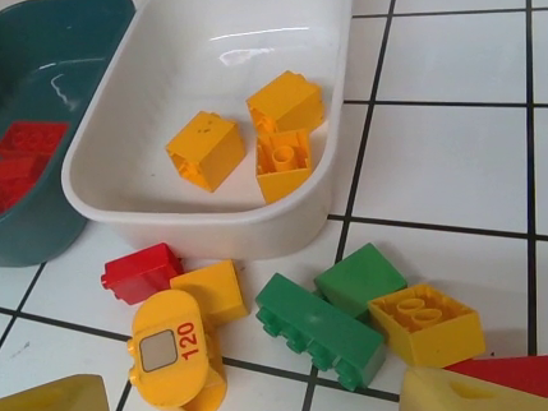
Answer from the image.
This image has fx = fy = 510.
Q: Seen from in front of a backlit sign showing this photo, does the yellow brick at <426, 323> appear to the left or right of the long green brick at <319, 329>?
A: Right.
Q: Knock the yellow brick at <426, 323> into the long green brick at <319, 329>: which way does the long green brick at <319, 329> go on camera, left or right?
A: Left.
